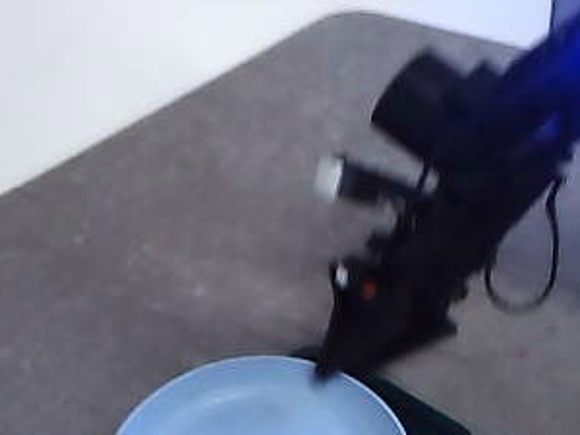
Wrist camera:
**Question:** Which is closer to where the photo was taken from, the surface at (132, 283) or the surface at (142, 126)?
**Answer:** the surface at (132, 283)

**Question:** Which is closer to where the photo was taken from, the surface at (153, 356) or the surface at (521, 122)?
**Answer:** the surface at (521, 122)

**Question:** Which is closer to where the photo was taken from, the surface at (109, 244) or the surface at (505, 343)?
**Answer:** the surface at (505, 343)

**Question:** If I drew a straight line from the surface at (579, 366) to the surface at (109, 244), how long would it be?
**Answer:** 42.9 centimeters

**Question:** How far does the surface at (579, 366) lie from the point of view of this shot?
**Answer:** 65.7 centimeters

